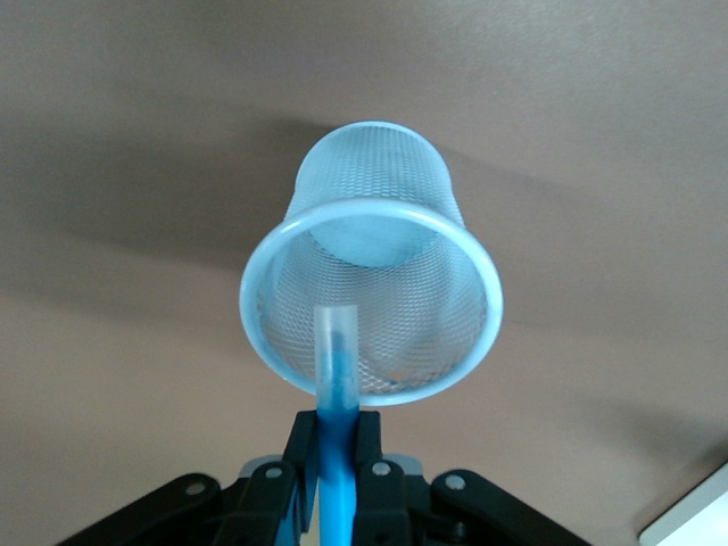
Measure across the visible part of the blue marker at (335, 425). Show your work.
Physical size ≈ 1.2 cm
Edge pixels: (318, 426), (354, 425)
Size in pixels = sqrt((354 - 318)^2 + (426 - 425)^2) = 36 px
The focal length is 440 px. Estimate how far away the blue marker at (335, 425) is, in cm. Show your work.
Depth = focal length * physical size / size in pixels = 440 * 1.2 / 36 = 14.7 cm
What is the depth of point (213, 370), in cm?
30.1
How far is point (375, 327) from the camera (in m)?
0.20
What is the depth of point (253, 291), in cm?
14.7
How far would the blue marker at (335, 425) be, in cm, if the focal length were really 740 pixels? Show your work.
Depth = focal length * physical size / size in pixels = 740 * 1.2 / 36 = 24.7 cm
